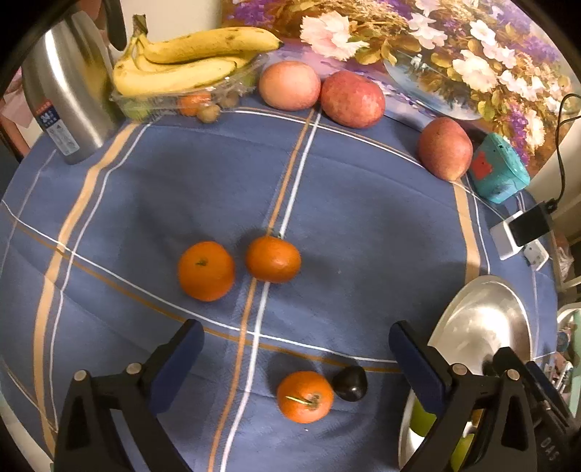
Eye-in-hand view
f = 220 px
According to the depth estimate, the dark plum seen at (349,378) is 13 cm from the camera.
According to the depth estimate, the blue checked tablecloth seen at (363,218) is 19 cm from the camera.
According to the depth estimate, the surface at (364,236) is 18 cm from the camera.
